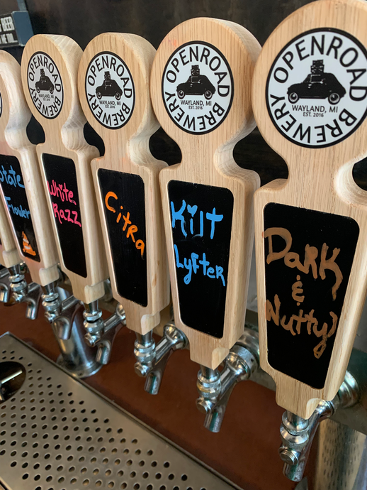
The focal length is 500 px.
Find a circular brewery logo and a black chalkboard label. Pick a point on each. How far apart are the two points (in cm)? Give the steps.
Circular brewery logo: at (198, 87), depth ≈ 32.3 cm
Black chalkboard label: at (305, 287), depth ≈ 33.5 cm
Offset across the image ≈ 15.0 cm
Depth offset = 33.5 − 32.3 = 1.2 cm
Straight-line distance = √(offset across the image² + depth offset²) = √(15.0² + 1.2²) = 15.0 cm
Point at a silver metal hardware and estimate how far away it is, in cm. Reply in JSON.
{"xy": [307, 428], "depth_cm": 40.0}
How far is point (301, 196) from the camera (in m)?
0.311
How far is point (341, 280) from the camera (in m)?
0.318
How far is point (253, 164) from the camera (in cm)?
45.5
